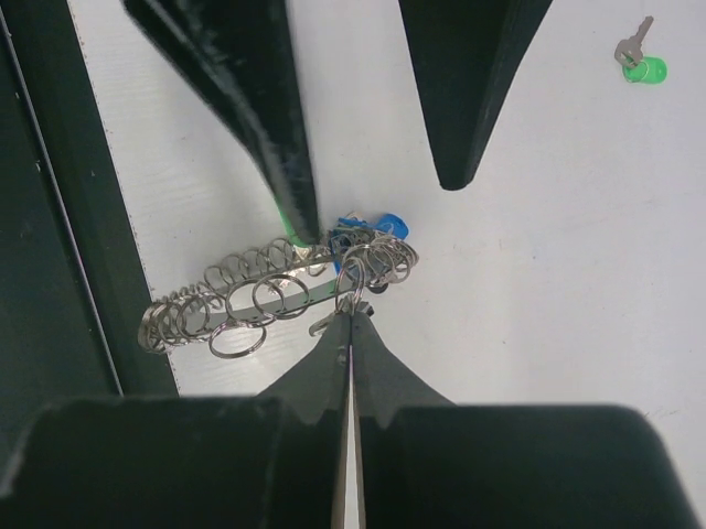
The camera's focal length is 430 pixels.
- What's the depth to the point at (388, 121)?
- ~313 mm.
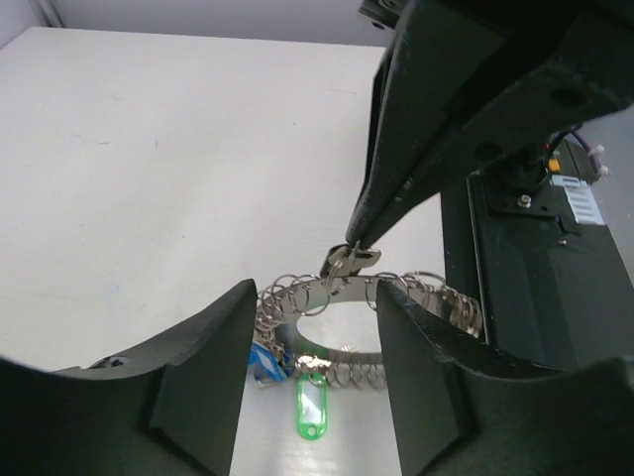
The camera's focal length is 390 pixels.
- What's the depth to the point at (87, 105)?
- ~534 mm.
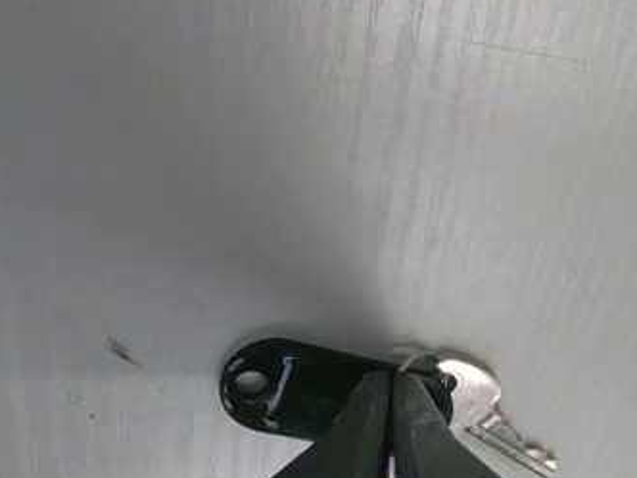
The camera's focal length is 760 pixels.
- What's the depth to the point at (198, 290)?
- ~139 mm.
